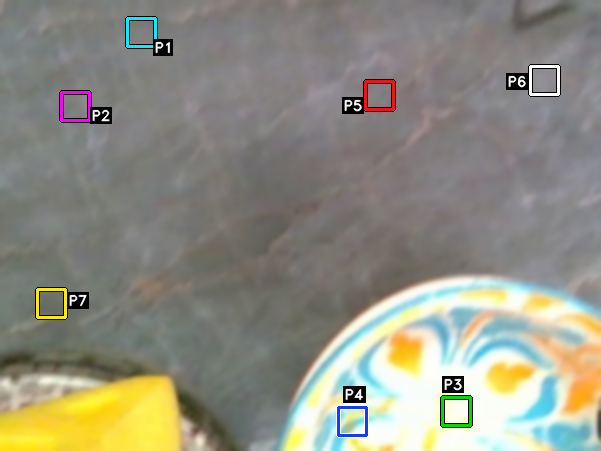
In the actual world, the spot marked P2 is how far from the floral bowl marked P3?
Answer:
176mm.
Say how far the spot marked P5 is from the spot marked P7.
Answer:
142mm.
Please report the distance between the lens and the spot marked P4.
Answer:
223mm.
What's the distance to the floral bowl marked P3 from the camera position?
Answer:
229mm.
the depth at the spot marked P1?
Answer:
230mm.
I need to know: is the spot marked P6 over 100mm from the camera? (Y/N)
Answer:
Y.
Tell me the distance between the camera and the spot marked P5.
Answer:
237mm.
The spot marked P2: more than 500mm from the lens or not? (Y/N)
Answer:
N.
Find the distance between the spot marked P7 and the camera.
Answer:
240mm.
